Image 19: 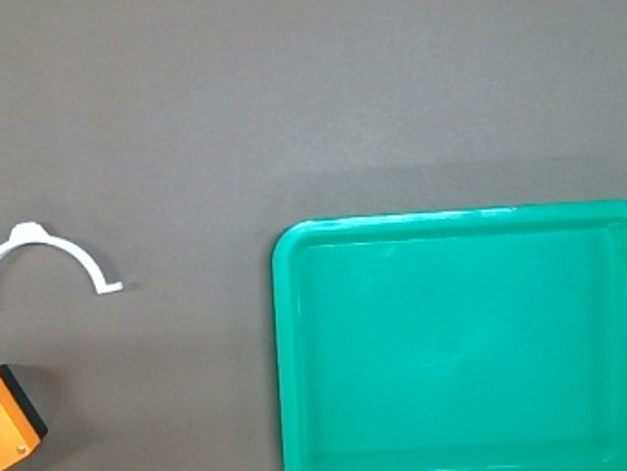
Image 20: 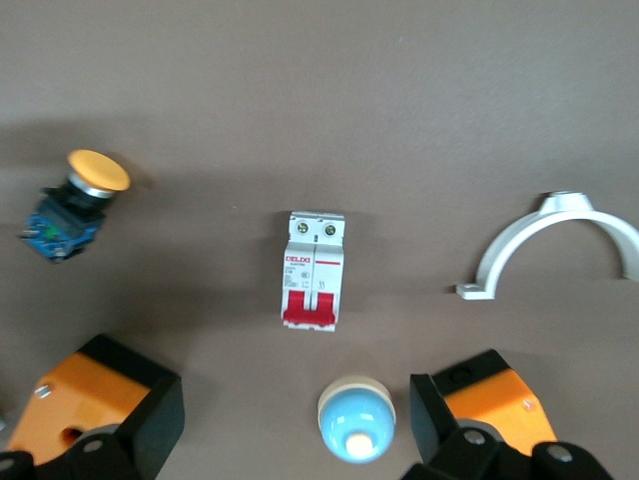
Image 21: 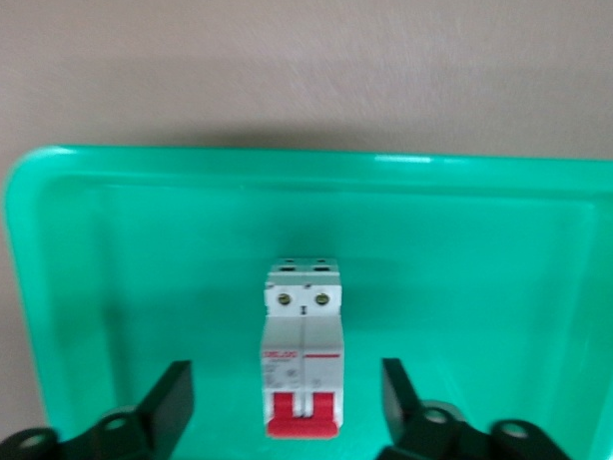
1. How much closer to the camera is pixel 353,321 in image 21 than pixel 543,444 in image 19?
43.9 centimetres
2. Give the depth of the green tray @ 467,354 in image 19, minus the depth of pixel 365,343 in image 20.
34.7 centimetres
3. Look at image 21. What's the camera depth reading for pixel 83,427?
23.7 centimetres
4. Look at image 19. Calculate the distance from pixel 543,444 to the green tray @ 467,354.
11.0 centimetres
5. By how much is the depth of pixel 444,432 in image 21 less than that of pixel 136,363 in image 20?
20.9 centimetres
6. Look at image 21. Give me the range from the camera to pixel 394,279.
22.2 centimetres
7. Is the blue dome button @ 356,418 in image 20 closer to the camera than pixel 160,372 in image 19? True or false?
true
